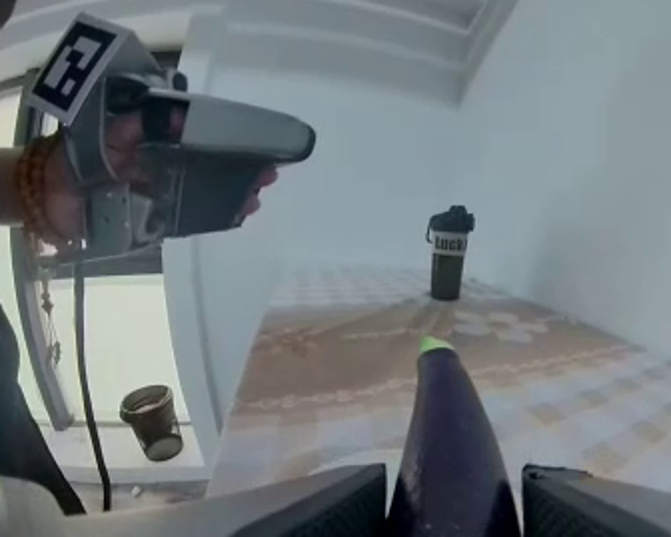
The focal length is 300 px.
Depth difference? pixel (356, 300) vs. pixel (406, 330).
(1) 20 cm
(2) 11 cm
=> (1)
The eggplant at (448, 514) or pixel (562, 190), which one's closer?
(1) the eggplant at (448, 514)
(2) pixel (562, 190)
=> (1)
Farther one, pixel (598, 116) or pixel (512, 56)?
(1) pixel (598, 116)
(2) pixel (512, 56)
=> (2)
In the actual world, the eggplant at (448, 514) is how far from pixel (356, 300)?
(1) 36 cm
(2) 59 cm
(3) 99 cm
(4) 166 cm
=> (2)
Estimate the distance between the camera and pixel (236, 182).
(1) 7 cm
(2) 13 cm
(3) 4 cm
(4) 23 cm
=> (4)
How far does the camera sit from pixel (260, 150)?
(1) 39 cm
(2) 20 cm
(3) 5 cm
(4) 10 cm
=> (2)
If I drew a straight line from pixel (260, 150) to pixel (598, 116), how long would it be?
(1) 40 cm
(2) 68 cm
=> (2)
